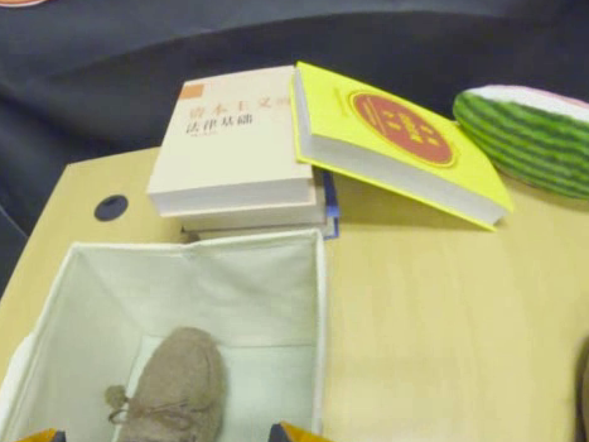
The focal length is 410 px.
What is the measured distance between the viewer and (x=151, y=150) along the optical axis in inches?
25.78

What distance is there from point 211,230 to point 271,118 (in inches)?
6.47

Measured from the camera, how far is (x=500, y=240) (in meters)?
0.443

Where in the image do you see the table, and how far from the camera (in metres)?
[453, 317], 0.379 metres

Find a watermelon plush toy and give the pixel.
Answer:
[560,143]

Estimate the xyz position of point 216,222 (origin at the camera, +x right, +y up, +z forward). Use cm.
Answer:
(-8.2, -0.2, 42.5)

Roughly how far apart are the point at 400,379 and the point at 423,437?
6.7cm

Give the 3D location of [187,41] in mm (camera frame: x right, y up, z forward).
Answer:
(-143, 333, 575)

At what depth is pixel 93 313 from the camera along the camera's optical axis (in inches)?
11.57

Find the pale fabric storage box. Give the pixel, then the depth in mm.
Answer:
[291,267], 281 mm

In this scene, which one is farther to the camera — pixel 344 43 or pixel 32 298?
pixel 344 43

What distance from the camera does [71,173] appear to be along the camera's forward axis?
2.070 feet

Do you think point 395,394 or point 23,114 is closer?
point 395,394

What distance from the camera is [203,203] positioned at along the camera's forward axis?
1.294ft

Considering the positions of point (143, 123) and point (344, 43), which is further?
point (143, 123)

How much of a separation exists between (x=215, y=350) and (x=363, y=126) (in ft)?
0.951

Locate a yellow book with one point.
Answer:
(400,143)

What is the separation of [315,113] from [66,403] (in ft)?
1.215

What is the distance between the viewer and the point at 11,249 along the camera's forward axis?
785 millimetres

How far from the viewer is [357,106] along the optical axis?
437 millimetres

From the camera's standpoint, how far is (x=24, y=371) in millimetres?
211
